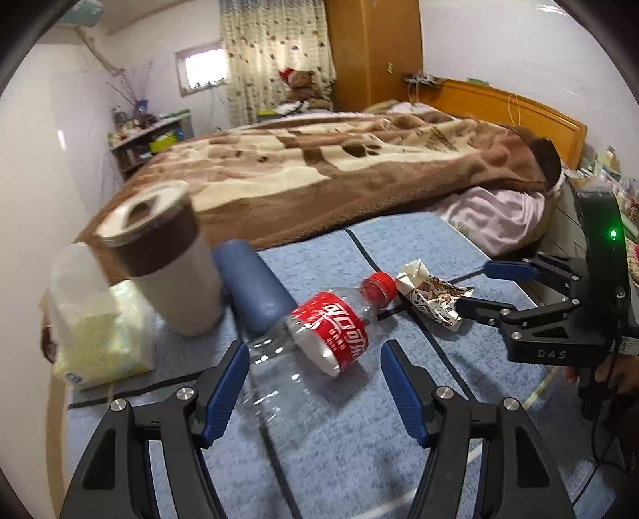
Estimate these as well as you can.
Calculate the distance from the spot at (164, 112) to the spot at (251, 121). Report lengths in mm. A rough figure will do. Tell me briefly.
897 millimetres
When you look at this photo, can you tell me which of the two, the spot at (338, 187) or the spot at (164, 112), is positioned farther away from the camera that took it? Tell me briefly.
It's the spot at (164, 112).
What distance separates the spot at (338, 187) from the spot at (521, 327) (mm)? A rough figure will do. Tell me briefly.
Somewhere around 460 millimetres.
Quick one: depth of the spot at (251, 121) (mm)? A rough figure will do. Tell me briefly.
The depth is 1936 millimetres.
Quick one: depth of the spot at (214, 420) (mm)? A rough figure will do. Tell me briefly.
The spot at (214, 420) sits about 67 millimetres away.
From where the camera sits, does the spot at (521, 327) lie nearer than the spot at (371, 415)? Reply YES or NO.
YES
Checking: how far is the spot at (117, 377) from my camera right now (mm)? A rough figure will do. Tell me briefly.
The spot at (117, 377) sits about 166 millimetres away.
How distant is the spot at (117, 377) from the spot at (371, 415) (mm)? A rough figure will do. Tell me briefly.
roughly 235 millimetres
